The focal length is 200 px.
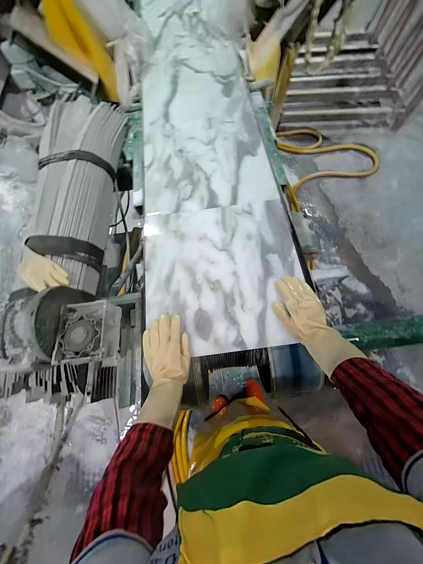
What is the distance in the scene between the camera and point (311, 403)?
110.1cm

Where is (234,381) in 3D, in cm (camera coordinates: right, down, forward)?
(13.0, 58.3, 118.2)

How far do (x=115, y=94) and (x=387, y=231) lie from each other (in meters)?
1.844

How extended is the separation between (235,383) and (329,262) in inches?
39.44

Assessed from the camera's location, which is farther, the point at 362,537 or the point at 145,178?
the point at 145,178

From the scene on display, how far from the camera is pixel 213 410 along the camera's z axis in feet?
3.695

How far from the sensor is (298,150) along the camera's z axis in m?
1.758

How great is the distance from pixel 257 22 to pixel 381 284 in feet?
5.064

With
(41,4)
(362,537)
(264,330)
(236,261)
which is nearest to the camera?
(362,537)

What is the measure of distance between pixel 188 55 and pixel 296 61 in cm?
51.2

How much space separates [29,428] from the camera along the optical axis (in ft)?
3.671

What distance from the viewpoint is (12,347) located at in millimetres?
483

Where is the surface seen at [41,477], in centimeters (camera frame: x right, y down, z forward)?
(-88.1, 101.2, 104.7)

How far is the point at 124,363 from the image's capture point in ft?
1.813

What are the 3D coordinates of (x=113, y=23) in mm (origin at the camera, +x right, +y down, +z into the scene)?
(-429, -1131, 896)

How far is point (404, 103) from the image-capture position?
1611mm

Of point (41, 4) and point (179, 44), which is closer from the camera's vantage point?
point (41, 4)

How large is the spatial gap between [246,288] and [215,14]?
1.403 meters

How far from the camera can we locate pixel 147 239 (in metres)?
0.641

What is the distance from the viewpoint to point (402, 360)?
1.193 metres

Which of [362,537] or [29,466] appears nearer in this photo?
[362,537]

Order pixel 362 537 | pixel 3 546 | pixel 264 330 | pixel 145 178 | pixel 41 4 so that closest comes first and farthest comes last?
1. pixel 362 537
2. pixel 264 330
3. pixel 145 178
4. pixel 41 4
5. pixel 3 546

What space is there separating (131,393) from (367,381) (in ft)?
1.696
